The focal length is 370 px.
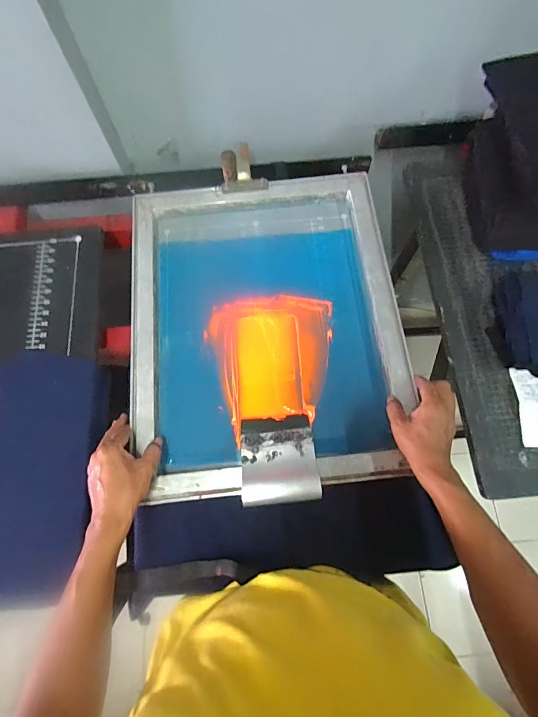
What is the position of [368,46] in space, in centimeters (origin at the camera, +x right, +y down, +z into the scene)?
(16.9, -53.0, 63.2)

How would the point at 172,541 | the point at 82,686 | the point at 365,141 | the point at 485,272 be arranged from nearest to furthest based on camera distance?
the point at 82,686 < the point at 172,541 < the point at 485,272 < the point at 365,141

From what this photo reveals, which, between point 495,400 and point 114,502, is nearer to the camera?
point 114,502

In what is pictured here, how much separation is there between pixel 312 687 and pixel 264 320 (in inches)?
17.91

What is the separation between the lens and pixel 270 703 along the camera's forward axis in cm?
23.8

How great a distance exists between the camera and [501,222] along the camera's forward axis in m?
0.588

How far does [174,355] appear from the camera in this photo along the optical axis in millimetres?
597

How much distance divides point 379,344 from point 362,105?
1.516 feet

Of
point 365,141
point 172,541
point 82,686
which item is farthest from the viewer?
point 365,141

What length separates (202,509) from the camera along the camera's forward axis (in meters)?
0.507

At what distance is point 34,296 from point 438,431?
66.1 cm

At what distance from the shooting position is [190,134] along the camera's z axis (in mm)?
734

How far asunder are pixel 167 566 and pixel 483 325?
1.933 ft

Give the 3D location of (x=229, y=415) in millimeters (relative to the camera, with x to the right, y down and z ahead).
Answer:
(-60, 86, 562)

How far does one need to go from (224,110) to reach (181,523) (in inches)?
28.87

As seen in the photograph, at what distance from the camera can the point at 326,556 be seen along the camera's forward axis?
0.508 meters

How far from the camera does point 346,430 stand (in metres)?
0.546

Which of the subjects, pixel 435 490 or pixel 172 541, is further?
pixel 172 541

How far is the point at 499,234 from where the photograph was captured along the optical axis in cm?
60.2

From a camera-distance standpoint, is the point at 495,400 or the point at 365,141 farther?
the point at 365,141

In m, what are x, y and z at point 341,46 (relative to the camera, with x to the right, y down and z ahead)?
(0.125, -0.535, 0.639)

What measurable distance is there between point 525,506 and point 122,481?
4.025ft

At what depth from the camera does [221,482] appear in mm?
511
